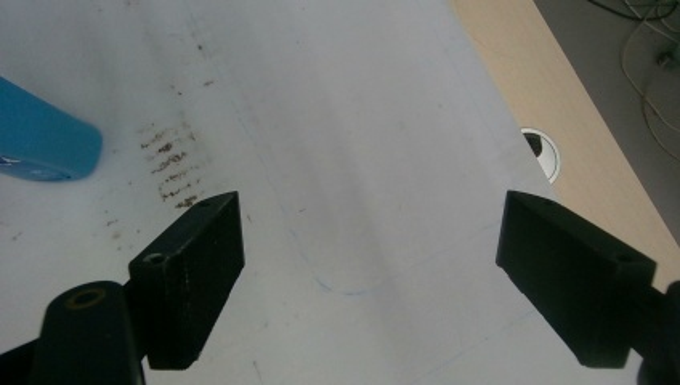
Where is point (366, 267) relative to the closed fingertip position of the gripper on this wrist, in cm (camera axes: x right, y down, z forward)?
(1.1, 5.0, 15.0)

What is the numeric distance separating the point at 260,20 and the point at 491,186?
0.233 m

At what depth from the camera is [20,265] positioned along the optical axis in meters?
0.244

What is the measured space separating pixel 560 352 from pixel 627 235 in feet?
0.416

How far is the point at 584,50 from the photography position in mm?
1075

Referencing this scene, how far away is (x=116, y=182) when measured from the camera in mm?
257

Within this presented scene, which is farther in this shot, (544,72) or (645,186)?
(645,186)

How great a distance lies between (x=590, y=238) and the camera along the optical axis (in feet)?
0.234

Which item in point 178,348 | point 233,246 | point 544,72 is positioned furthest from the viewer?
point 544,72

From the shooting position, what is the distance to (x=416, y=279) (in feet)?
0.866

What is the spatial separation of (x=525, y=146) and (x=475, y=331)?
0.505 feet

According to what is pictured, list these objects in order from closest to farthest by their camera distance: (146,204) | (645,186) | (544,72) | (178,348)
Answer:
1. (178,348)
2. (146,204)
3. (544,72)
4. (645,186)

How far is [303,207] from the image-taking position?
0.870 ft

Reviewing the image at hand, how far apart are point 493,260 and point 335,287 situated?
0.125 meters

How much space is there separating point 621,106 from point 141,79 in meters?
1.297

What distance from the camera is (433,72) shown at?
29.1cm

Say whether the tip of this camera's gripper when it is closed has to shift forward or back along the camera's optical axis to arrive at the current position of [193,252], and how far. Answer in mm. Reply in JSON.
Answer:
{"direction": "back", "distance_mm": 40}

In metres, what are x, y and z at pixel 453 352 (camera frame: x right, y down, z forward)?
(0.085, 0.119, 0.258)

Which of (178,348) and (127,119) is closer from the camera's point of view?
(178,348)

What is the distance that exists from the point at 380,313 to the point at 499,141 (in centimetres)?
16.9

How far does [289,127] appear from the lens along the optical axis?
27.4 centimetres

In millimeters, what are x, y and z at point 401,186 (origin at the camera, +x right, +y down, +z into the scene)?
(49, -4, 274)

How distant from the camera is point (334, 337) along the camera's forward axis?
0.829 ft

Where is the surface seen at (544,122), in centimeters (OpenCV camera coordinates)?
(18.6, -6.3, 31.5)

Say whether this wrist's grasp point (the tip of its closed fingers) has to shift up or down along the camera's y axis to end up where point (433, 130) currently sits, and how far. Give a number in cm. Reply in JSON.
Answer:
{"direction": "up", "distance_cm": 5.6}

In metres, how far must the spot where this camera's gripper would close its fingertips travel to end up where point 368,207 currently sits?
0.158
